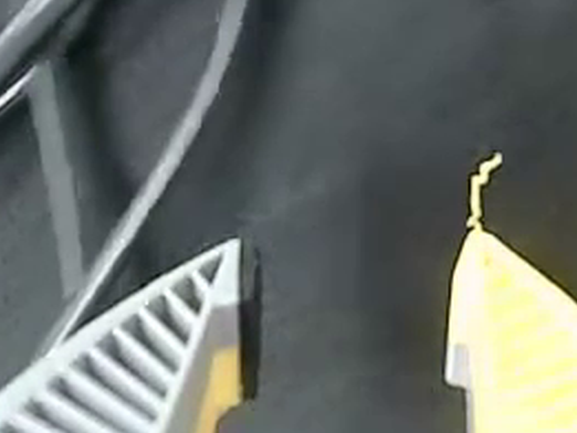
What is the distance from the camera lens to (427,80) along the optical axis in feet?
0.44

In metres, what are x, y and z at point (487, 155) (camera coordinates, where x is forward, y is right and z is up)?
(0.131, 0.026, 0.008)

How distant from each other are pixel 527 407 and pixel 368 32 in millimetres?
58

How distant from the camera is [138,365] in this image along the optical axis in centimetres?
10.5

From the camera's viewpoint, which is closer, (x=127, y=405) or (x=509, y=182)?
(x=127, y=405)

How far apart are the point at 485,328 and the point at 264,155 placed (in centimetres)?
4.4

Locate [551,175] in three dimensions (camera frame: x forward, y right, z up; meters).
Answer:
(0.129, 0.034, 0.005)

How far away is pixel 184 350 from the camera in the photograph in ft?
0.35

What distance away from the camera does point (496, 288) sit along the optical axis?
116 millimetres

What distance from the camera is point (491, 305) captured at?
0.373ft

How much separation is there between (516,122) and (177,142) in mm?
48

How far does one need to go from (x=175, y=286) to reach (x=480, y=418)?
0.04 metres

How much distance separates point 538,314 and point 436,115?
33 millimetres

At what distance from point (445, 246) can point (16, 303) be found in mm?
67

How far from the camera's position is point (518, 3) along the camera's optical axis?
0.422 ft

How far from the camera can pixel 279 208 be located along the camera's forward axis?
0.14 m

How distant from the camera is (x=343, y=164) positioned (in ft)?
0.45

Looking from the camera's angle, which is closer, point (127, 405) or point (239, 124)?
point (127, 405)

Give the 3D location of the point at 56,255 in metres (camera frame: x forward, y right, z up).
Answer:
(0.154, -0.035, -0.006)

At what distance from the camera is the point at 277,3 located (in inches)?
5.51

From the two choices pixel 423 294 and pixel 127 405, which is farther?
pixel 423 294
